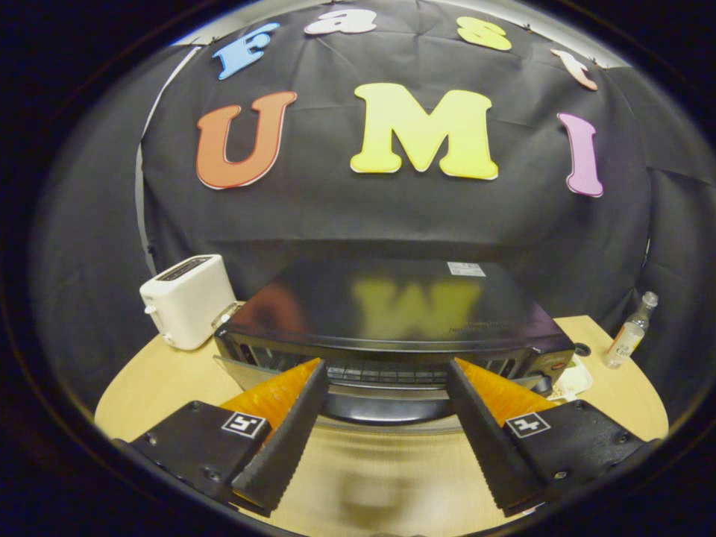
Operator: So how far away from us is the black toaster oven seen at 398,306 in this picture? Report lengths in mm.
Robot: 229 millimetres
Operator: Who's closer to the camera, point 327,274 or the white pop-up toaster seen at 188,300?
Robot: Point 327,274
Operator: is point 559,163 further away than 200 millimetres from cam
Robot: Yes
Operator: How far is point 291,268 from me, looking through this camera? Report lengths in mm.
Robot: 343 millimetres
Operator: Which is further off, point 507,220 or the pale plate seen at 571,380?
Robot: Point 507,220
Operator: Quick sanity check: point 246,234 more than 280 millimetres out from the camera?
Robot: Yes
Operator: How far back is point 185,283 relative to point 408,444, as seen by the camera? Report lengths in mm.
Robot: 156 millimetres
